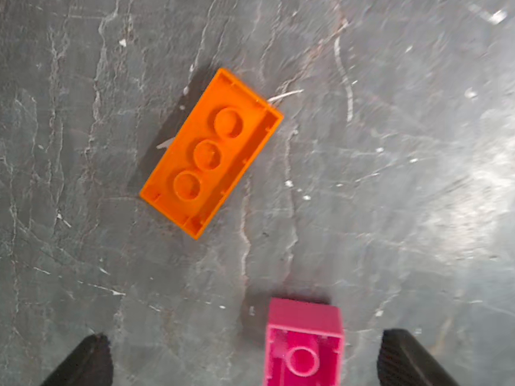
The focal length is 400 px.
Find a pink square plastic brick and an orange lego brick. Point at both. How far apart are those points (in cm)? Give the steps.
Pink square plastic brick: at (303, 327), depth ≈ 16.3 cm
Orange lego brick: at (232, 120), depth ≈ 16.5 cm
Difference in the image plane ≈ 8.5 cm
Depth difference = 16.5 - 16.3 = 0.2 cm
Total distance = √(difference in the image plane² + depth difference²) = √(8.5² + 0.2²) = 8.5 cm
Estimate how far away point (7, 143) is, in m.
0.19
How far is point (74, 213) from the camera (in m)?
0.20
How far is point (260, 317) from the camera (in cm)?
19.0
